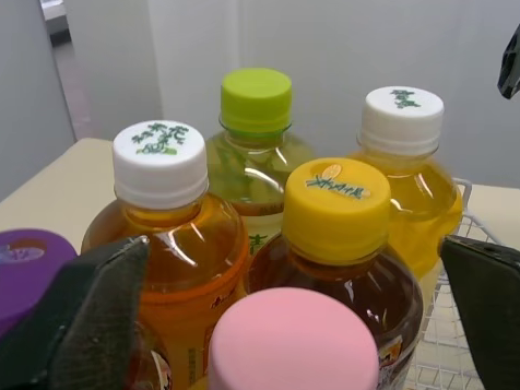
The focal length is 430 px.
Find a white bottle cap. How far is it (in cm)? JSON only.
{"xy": [401, 119], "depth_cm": 14.9}
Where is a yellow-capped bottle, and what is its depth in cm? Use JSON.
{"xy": [330, 250], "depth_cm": 11.6}
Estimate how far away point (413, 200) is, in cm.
16.3
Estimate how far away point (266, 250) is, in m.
0.14
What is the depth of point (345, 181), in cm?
12.0
